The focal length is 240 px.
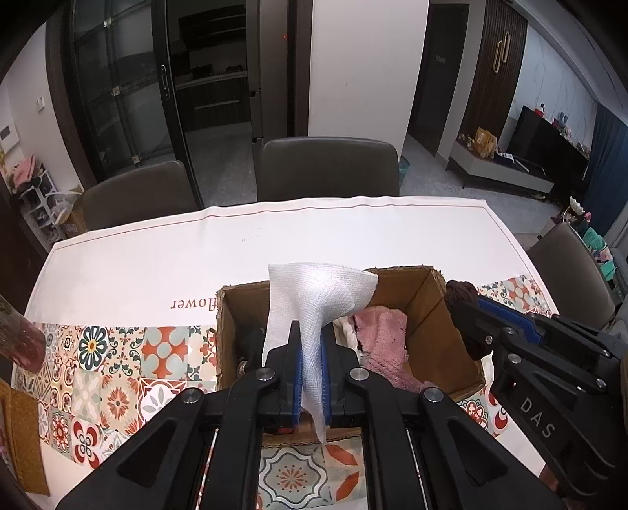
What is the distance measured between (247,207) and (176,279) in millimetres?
232

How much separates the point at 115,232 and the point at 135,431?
1.649ft

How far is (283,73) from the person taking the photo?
1.005 metres

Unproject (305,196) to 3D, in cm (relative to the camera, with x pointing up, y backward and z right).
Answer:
(18.0, -59.6, -1.6)

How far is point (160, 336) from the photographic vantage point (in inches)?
13.28

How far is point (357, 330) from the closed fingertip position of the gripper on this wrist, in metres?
0.154

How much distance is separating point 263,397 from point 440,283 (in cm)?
23.3

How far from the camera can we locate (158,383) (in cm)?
28.7

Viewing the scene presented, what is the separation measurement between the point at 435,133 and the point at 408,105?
180.0 cm

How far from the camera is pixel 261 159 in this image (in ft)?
1.801

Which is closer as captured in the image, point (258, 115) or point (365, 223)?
point (365, 223)

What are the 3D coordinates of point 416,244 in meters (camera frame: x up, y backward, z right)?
(0.049, -0.485, 0.227)

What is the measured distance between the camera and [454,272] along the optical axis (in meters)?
0.442

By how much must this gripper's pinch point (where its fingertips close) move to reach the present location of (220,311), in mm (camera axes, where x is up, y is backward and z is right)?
(-6, -78, -83)

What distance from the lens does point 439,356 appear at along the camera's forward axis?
24.5 centimetres

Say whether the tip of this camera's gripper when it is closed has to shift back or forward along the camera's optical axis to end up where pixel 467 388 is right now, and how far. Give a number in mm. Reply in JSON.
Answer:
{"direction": "forward", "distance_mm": 46}

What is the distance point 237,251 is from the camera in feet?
1.496

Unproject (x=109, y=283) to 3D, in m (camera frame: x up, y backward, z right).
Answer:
(-0.036, -0.391, -0.441)

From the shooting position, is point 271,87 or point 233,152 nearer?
point 271,87

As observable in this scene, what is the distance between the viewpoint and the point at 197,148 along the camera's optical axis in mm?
2341

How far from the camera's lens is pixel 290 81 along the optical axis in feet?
3.252

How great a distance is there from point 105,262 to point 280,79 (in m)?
1.244

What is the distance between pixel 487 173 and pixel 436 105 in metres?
1.150

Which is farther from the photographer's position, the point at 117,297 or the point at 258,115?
the point at 258,115

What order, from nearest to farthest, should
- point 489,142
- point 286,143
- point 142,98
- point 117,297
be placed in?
1. point 117,297
2. point 286,143
3. point 142,98
4. point 489,142

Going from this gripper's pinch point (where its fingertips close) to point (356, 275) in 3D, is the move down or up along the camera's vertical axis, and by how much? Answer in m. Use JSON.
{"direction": "up", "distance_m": 0.031}

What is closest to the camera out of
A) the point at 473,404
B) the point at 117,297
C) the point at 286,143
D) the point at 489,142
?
the point at 473,404
